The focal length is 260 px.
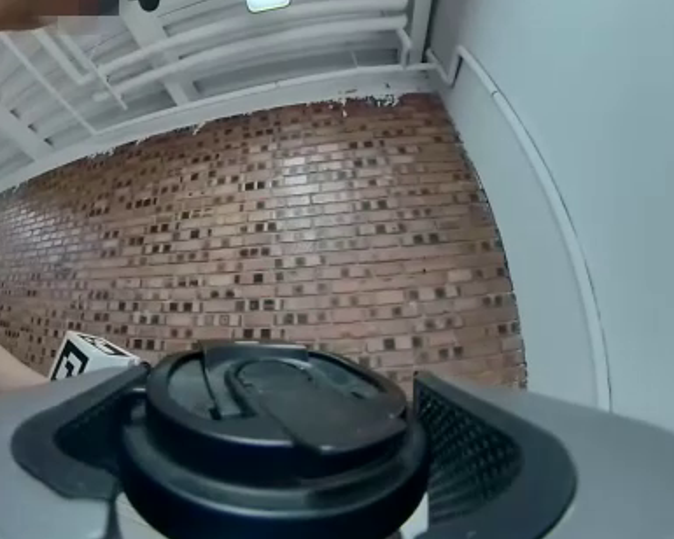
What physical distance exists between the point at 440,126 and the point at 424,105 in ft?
0.585

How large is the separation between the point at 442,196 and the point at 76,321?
201.5 cm

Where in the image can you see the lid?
(275, 440)

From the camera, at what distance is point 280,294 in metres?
1.081

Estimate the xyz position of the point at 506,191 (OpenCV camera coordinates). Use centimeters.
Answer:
(72.8, -30.8, 103.9)

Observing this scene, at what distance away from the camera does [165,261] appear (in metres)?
1.118

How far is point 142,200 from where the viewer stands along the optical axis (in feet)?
4.000

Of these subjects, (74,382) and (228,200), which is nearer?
(74,382)

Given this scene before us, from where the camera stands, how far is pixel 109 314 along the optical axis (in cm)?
104.0

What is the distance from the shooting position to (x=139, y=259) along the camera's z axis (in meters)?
1.120

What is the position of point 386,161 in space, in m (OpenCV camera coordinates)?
(0.254, -0.523, 1.256)

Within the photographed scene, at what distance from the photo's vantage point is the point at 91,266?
1.107 m

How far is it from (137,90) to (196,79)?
499mm

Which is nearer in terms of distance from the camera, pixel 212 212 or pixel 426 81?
pixel 212 212

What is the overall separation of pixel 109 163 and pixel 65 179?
0.507 m

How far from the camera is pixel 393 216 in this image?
3.856 ft

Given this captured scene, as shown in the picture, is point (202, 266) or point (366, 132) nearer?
point (202, 266)

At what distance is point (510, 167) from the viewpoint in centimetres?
97.6
